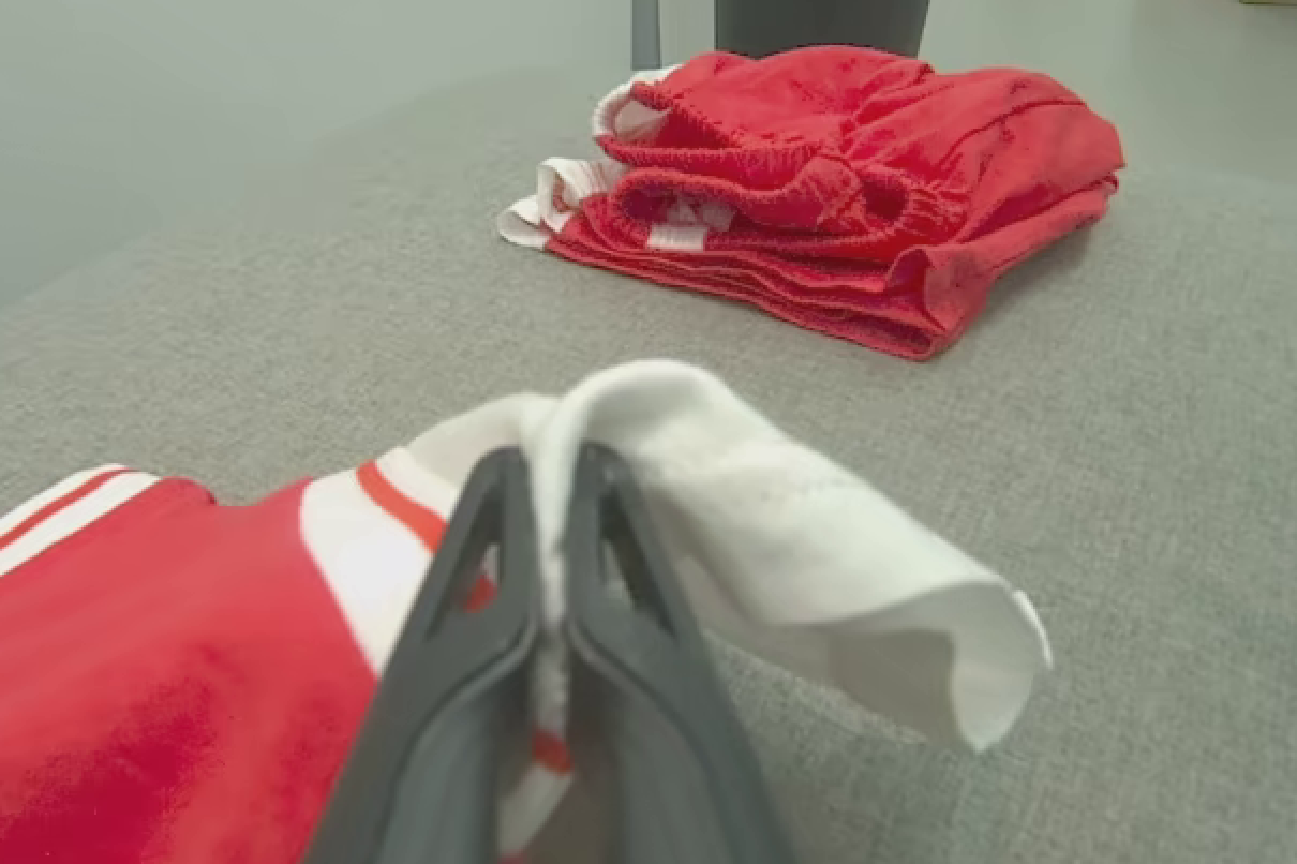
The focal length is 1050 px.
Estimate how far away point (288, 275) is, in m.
0.365
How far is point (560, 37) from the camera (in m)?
1.094
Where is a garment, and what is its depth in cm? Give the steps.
Position in the image: (828, 183)
Edges: (598, 107), (1053, 239)
Apparent size = sqrt((1053 - 598)**2 + (239 - 107)**2) = 474 px
Real size ~ 15.0 cm
Distance = focal length * real size / apparent size = 1050 * 15.0 / 474 = 33.2 cm
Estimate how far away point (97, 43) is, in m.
0.680
